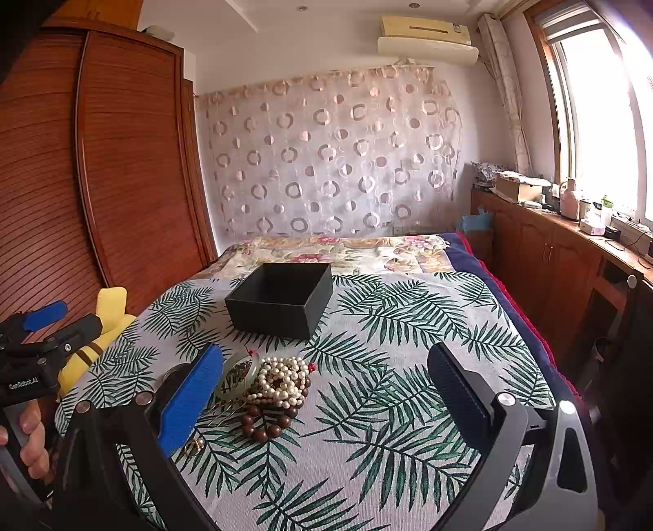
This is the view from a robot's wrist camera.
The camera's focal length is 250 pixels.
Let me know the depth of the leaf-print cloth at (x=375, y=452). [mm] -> I'd say 181 millimetres.
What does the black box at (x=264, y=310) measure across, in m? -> 0.156 metres, roughly.
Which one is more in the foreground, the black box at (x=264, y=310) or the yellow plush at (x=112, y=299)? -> The black box is nearer.
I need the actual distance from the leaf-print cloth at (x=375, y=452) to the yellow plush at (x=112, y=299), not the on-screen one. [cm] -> I'd say 76.6 centimetres.
